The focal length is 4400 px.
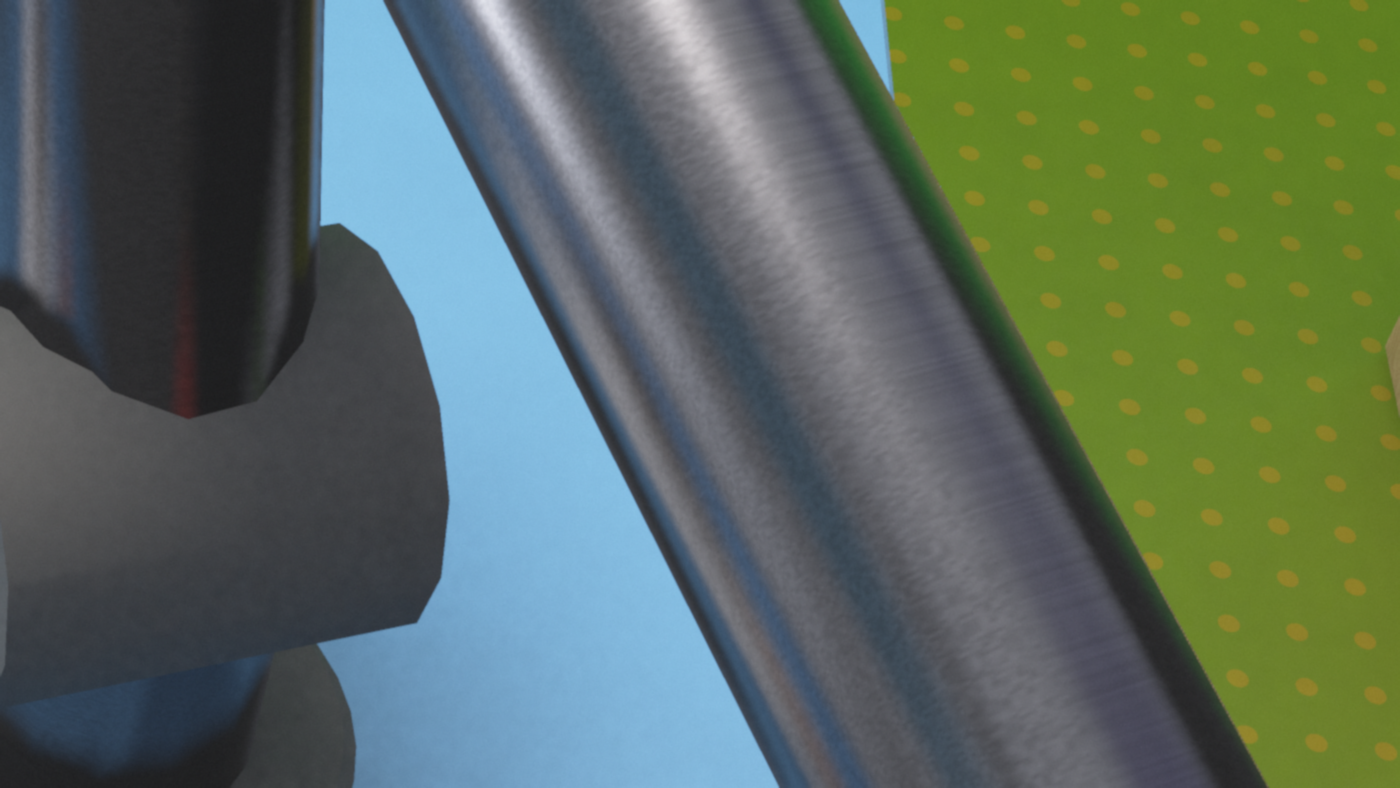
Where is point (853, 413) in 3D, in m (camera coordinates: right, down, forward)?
(0.027, 0.003, 0.782)

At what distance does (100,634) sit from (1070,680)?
1.093ft

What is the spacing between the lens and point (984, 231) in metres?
2.609

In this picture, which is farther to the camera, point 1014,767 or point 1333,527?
point 1333,527

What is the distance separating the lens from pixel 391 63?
1.395 m

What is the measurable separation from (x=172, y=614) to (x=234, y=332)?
69mm

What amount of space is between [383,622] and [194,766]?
0.068m

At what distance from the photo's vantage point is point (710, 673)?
1.246 meters

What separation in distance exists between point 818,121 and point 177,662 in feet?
1.010

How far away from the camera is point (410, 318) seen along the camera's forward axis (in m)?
1.055

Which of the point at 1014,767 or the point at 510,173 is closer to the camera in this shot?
the point at 1014,767

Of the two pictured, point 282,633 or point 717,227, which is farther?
point 282,633

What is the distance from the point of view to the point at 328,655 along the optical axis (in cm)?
121.8

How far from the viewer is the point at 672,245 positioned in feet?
2.620

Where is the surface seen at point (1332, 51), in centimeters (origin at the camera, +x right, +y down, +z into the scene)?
(40.4, -21.9, 280.5)

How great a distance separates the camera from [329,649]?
1.220 metres

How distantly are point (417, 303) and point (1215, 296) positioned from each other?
4.433ft

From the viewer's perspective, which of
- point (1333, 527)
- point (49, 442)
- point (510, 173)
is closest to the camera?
point (510, 173)

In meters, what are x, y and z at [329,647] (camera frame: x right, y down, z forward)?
(-0.103, 0.070, 1.220)

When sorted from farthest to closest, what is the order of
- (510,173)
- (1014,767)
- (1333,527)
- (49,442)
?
1. (1333,527)
2. (49,442)
3. (510,173)
4. (1014,767)

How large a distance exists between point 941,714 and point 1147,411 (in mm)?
1783

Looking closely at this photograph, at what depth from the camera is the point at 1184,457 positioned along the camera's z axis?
2513 mm

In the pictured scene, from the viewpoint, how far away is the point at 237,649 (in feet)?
3.475
